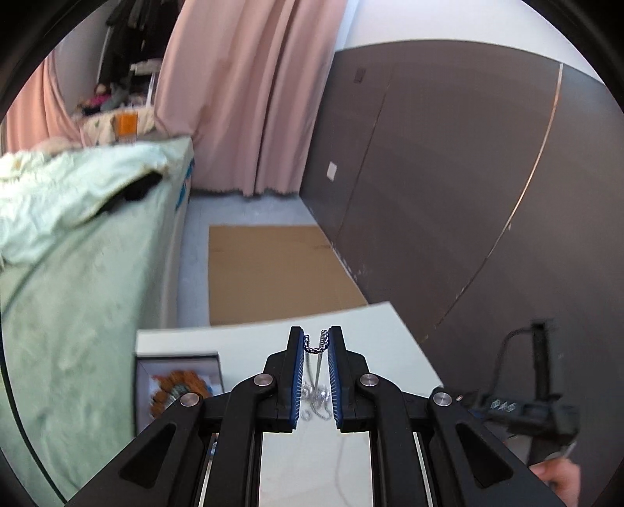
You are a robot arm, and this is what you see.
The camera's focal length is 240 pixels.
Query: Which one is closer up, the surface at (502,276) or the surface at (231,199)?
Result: Looking at the surface at (502,276) and the surface at (231,199), the camera sits closer to the surface at (502,276).
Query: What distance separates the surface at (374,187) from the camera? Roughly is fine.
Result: Seen from the camera, the surface at (374,187) lies at a depth of 39 in.
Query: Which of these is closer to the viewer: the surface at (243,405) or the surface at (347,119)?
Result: Of the surface at (347,119) and the surface at (243,405), the one nearer the lens is the surface at (243,405).
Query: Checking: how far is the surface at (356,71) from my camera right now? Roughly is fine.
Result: The surface at (356,71) sits 38 in from the camera.
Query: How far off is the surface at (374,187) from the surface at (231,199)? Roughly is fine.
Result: A straight line from the surface at (231,199) to the surface at (374,187) would be 40 in long.
